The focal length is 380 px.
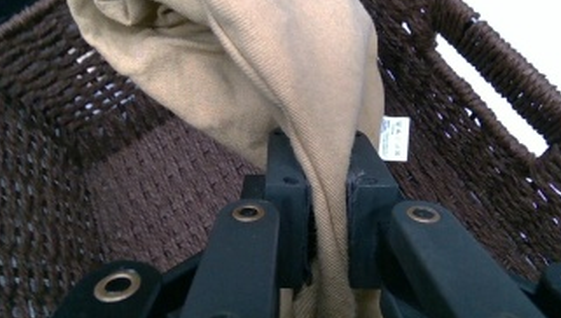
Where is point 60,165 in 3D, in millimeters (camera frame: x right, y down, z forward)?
(-167, 5, 289)

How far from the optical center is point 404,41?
232mm

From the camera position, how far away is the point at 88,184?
0.314 metres

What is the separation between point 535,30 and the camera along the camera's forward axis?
0.280 m

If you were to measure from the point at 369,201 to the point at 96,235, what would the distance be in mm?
269

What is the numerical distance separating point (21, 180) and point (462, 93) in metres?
0.268

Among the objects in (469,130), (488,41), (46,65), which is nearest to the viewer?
(488,41)

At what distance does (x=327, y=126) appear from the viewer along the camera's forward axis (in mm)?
93

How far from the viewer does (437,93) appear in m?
0.227

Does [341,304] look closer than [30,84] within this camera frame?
Yes

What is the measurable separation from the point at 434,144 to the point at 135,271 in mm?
238

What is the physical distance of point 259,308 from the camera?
5.3cm

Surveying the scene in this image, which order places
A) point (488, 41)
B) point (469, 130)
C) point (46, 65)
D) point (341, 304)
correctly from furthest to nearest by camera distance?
point (46, 65)
point (469, 130)
point (488, 41)
point (341, 304)

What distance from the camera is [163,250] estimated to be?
28.0 cm

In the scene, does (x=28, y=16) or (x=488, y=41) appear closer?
(x=488, y=41)

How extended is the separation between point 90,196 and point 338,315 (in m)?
0.275

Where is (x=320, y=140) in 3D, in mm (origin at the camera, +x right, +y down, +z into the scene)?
(10, -4, 90)

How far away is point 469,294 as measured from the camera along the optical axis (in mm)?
54

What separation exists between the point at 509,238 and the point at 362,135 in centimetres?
17.6

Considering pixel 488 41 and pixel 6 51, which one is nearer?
pixel 488 41

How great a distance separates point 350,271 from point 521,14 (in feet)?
0.968

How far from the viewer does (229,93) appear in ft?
0.416

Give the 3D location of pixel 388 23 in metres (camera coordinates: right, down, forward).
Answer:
(0.069, -0.087, 0.239)
